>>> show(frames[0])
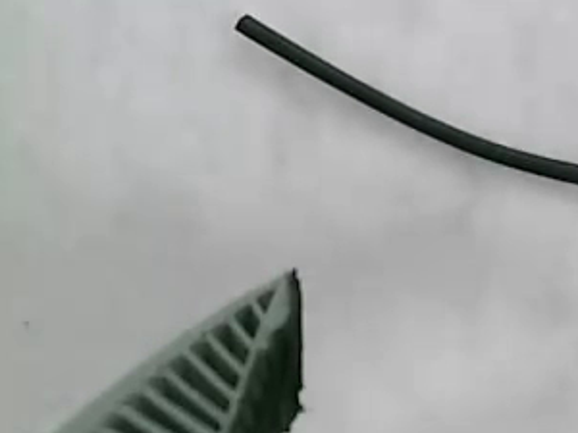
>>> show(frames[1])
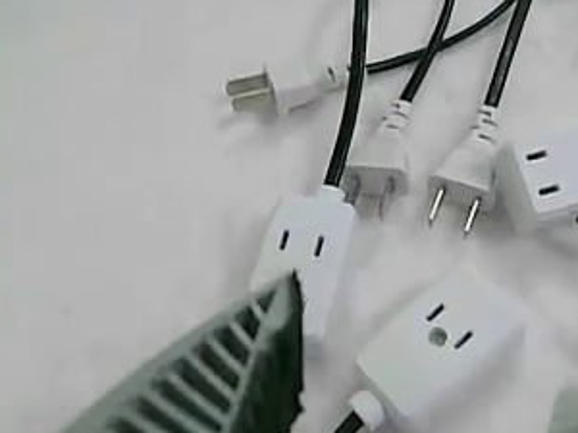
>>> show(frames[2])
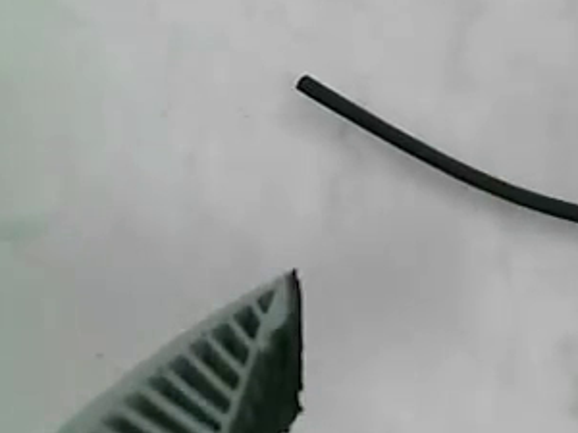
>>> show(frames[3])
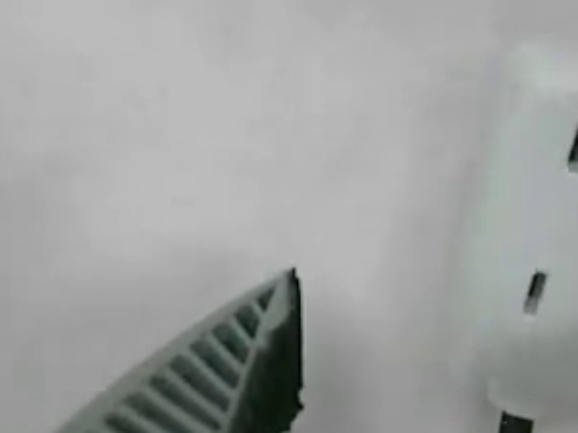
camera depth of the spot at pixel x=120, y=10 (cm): 14
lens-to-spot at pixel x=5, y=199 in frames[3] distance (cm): 16
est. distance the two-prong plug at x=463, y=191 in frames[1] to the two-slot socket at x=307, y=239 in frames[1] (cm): 6
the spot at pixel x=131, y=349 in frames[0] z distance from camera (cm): 17
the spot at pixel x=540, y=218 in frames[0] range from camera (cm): 16
